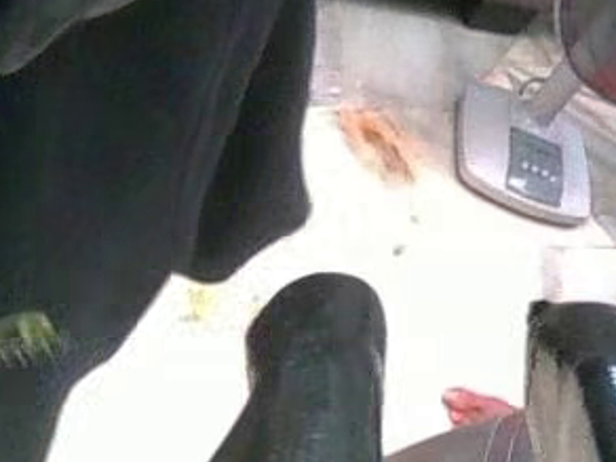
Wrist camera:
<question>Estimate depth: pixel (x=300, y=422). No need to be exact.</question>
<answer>71 millimetres</answer>
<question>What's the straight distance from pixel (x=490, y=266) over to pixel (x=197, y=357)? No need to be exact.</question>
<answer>445 millimetres</answer>
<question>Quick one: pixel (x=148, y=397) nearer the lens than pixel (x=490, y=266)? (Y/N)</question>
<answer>Y</answer>
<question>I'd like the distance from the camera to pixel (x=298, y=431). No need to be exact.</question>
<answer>70 millimetres</answer>
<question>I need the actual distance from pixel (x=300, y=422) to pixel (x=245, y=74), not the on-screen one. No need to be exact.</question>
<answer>260 millimetres</answer>
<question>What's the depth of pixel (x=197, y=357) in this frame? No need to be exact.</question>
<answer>939 millimetres</answer>
